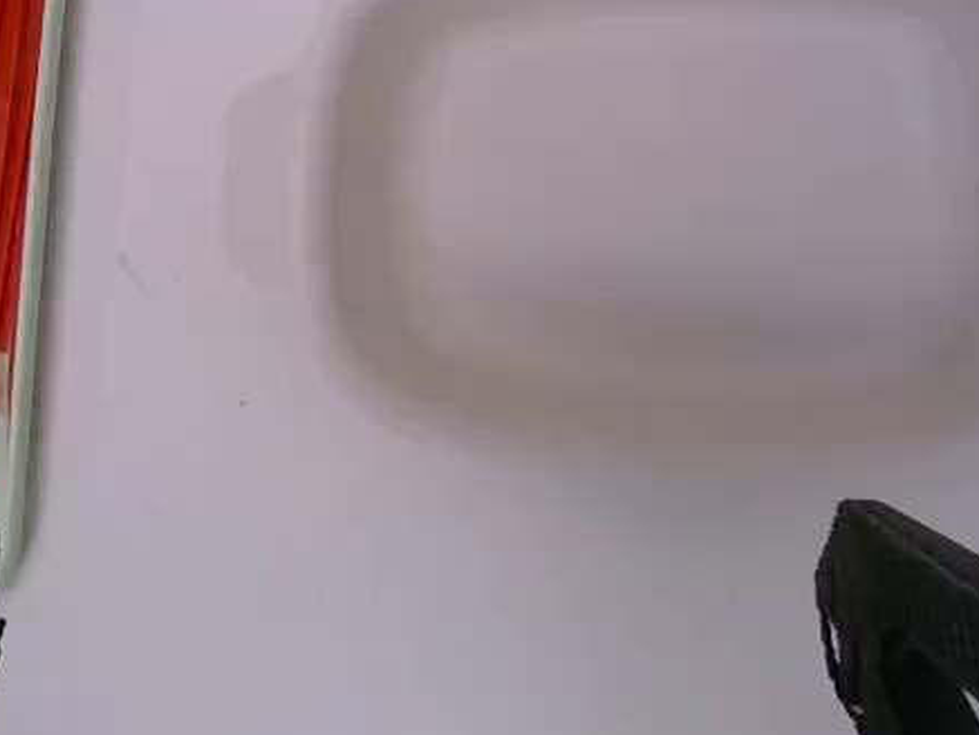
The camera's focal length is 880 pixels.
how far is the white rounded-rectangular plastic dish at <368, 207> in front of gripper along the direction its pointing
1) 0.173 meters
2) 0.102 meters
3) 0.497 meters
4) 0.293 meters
1
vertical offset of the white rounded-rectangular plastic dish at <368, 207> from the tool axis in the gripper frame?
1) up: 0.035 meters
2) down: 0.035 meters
2
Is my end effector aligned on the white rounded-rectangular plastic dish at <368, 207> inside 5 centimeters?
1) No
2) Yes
2
